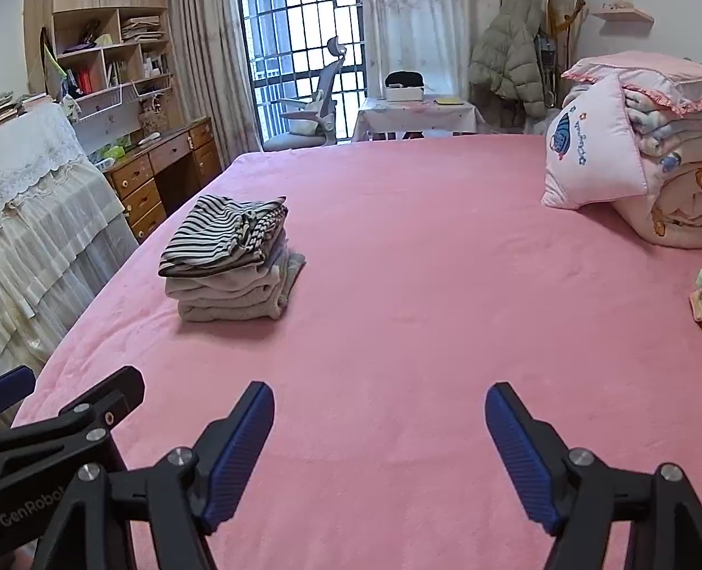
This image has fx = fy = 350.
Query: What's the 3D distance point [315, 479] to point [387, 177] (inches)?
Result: Roughly 39.4 inches.
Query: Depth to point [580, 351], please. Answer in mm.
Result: Roughly 477 millimetres.
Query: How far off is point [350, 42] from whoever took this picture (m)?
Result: Roughly 2.109 metres.
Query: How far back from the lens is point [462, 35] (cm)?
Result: Roughly 180.3 centimetres.
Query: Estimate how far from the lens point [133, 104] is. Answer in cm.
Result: Roughly 199.3 centimetres.
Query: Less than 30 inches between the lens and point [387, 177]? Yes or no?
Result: No.
